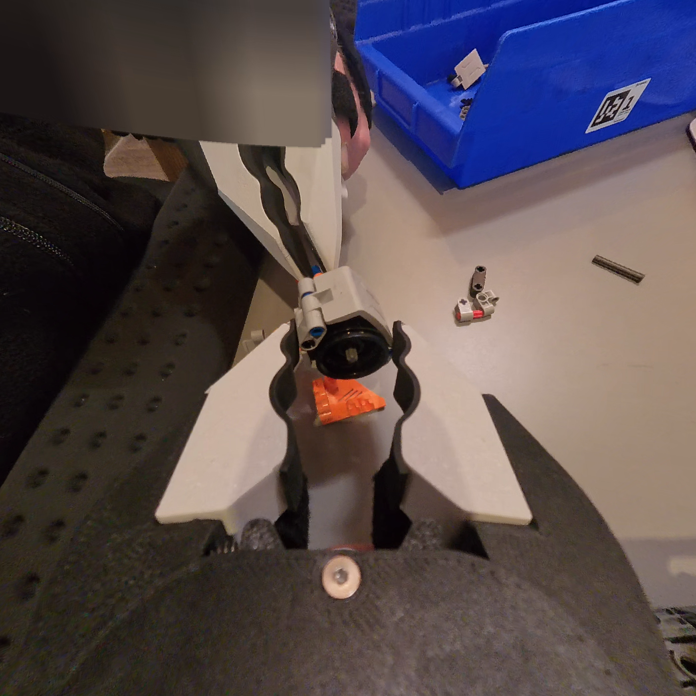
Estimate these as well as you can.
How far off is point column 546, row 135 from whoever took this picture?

0.265 meters

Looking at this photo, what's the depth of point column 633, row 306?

0.209 meters

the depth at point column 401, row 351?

0.119 meters

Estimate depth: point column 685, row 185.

0.260 meters

